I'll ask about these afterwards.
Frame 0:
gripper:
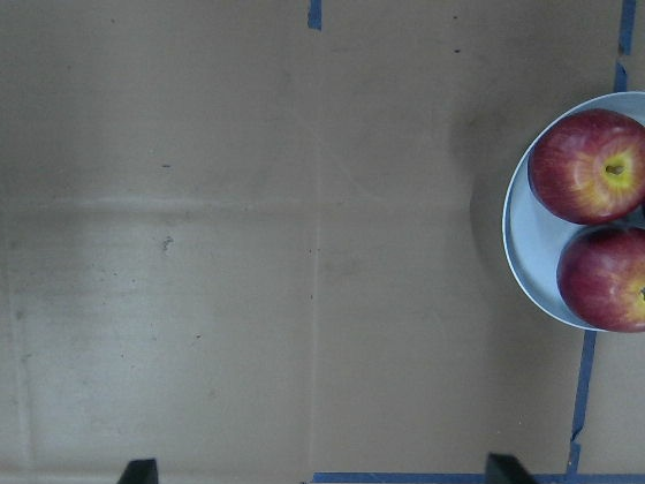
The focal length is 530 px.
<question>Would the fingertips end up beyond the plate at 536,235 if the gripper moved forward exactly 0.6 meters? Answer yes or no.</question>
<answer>Yes</answer>
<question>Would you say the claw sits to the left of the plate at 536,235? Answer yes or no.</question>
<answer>Yes</answer>
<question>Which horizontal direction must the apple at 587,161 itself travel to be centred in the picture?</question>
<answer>Left</answer>
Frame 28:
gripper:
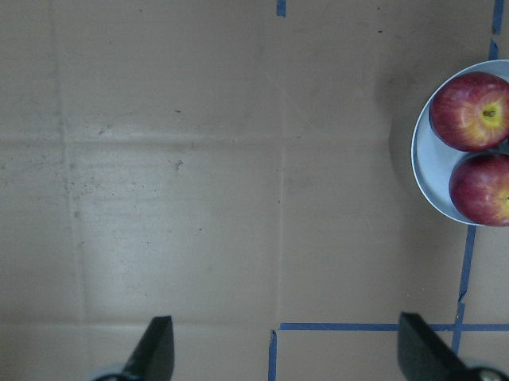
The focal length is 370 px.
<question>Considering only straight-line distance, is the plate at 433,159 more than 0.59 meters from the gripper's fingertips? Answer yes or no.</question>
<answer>No</answer>
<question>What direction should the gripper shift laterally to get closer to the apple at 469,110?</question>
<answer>Right</answer>
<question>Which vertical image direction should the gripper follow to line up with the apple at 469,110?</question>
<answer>Up</answer>
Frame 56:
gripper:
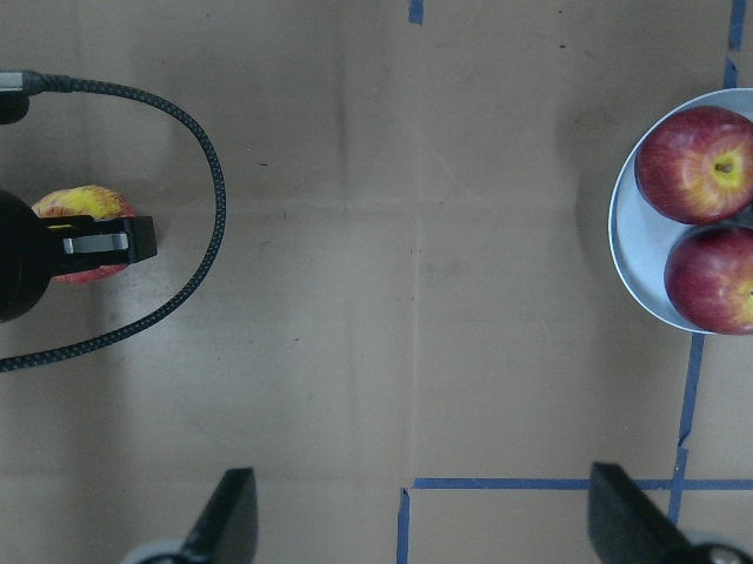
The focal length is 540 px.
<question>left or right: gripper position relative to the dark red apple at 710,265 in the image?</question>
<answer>Left</answer>
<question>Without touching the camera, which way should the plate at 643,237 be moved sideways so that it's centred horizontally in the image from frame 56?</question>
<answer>Left</answer>
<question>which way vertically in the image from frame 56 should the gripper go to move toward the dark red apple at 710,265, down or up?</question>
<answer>Up</answer>
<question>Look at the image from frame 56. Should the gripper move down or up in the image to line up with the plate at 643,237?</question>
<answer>Up</answer>
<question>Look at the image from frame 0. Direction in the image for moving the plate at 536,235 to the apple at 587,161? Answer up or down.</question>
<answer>Up</answer>
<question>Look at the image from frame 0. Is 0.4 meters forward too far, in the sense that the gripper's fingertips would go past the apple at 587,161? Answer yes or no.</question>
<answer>Yes</answer>
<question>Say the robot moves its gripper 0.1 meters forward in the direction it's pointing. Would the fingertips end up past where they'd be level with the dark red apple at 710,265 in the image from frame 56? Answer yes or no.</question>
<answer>No</answer>
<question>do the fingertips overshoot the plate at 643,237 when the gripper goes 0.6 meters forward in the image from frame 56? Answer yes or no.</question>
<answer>Yes</answer>
